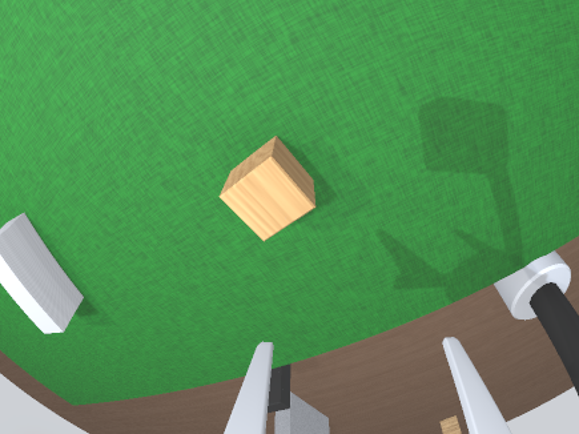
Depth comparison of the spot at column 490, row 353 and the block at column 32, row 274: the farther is the spot at column 490, row 353.
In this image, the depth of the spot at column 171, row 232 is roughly 0.260 metres.
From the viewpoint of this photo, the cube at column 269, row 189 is 0.189 metres away.
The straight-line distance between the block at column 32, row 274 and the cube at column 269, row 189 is 0.269 metres.
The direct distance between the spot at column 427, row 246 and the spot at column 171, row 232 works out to 0.225 metres.
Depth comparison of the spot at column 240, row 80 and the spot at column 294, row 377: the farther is the spot at column 294, row 377.
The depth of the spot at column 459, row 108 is 0.197 metres.
